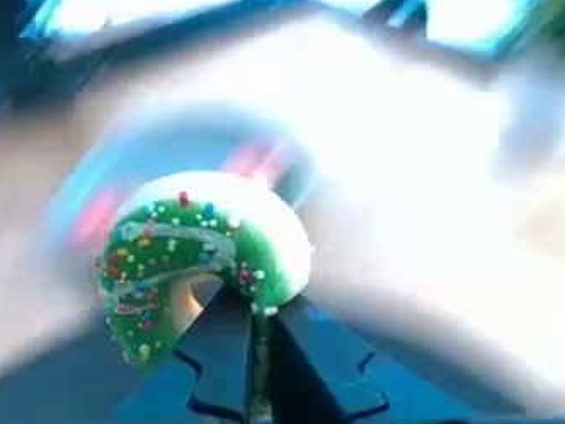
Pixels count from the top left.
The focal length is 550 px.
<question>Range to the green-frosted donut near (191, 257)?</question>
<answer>9.7 centimetres</answer>
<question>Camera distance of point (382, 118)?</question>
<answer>47.5 centimetres</answer>
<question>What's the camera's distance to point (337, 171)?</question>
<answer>42.5 centimetres</answer>
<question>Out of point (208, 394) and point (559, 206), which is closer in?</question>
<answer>point (208, 394)</answer>
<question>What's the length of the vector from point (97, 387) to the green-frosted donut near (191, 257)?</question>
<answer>23.0 centimetres</answer>
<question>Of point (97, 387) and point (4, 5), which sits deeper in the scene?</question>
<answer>point (4, 5)</answer>
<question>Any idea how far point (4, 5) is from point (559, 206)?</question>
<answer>48.2 centimetres</answer>
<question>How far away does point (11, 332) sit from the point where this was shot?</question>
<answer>32.3 centimetres</answer>
